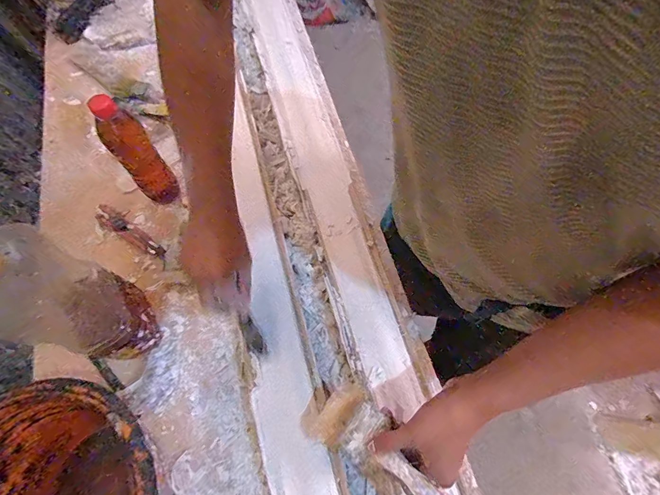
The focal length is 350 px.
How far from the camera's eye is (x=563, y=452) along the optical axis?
4.070 feet

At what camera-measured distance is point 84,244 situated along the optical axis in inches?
24.88

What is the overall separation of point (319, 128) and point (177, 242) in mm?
341

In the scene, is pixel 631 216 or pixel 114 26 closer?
pixel 631 216

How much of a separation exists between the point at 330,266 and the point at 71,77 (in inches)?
30.17

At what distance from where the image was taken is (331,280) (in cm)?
56.0

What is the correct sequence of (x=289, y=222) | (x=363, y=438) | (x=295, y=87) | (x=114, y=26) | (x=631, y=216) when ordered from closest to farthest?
1. (x=631, y=216)
2. (x=363, y=438)
3. (x=289, y=222)
4. (x=295, y=87)
5. (x=114, y=26)

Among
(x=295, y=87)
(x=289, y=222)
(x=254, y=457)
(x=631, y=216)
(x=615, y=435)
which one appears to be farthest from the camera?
(x=615, y=435)

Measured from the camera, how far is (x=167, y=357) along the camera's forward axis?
0.559m

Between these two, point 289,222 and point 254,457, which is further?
point 289,222

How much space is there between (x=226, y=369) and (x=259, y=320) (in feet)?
0.344

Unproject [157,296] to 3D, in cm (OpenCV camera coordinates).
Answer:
(-29.2, 8.4, 60.0)

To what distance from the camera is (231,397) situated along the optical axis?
54.4cm

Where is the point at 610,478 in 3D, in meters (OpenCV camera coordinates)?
(0.971, 0.797, 1.224)

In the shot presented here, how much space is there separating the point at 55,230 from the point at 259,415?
49.1cm

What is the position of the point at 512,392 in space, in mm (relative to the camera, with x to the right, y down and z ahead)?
(182, 144, 352)

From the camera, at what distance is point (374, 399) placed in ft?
1.582

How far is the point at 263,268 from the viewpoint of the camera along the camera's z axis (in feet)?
1.877

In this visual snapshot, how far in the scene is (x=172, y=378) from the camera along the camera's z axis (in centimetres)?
54.9

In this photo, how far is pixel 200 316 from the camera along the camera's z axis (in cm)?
59.2

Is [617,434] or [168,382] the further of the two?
[617,434]

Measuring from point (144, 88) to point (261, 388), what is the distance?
0.661 m

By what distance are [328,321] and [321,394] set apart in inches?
4.49
